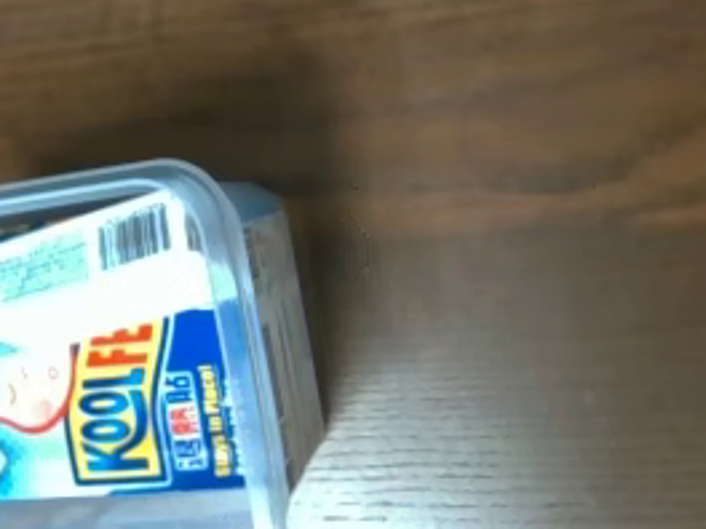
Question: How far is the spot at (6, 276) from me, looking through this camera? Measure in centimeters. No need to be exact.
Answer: Around 27 cm.

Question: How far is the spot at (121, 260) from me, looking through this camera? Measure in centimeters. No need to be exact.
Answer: Around 26 cm.

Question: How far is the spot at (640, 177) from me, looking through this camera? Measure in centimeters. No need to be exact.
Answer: Around 30 cm.

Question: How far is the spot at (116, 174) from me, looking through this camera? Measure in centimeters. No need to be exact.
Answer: Around 24 cm.

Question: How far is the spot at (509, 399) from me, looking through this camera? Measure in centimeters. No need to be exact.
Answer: Around 32 cm.

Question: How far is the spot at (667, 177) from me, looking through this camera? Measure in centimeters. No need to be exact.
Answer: Around 30 cm.

